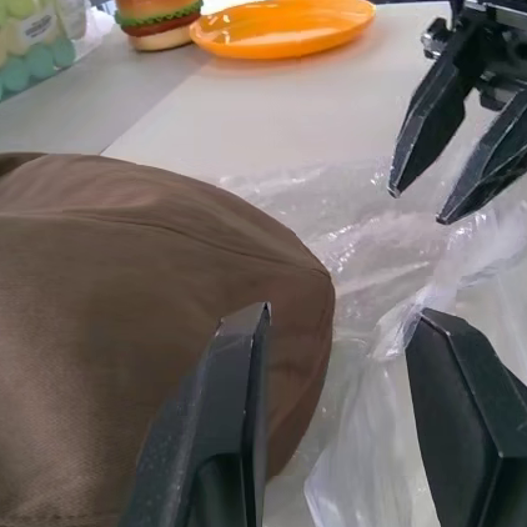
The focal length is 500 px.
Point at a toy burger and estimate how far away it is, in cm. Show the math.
Location: (155, 21)
Edges: (119, 23), (190, 23)
Span in the image = 190 - 119 = 71 px
Real span ≈ 7.6 cm
Distance from the camera = focal length × real span / span in the image = 500 × 7.6 / 71 = 53.5 cm
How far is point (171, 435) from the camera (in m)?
0.063
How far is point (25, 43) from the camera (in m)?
0.458
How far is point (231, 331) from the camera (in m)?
0.081
